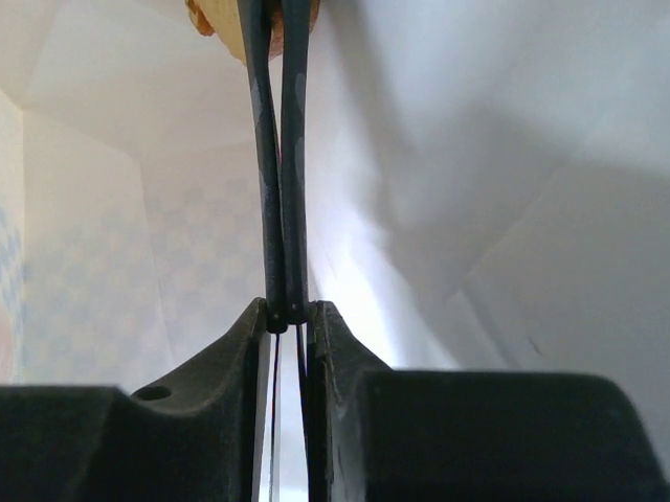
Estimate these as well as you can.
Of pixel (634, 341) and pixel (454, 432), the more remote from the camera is pixel (634, 341).
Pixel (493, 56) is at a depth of 12.5 cm.
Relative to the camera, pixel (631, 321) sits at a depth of 12.8 cm.
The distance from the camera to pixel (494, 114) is 13.6 cm.
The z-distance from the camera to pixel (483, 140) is 14.5 cm.
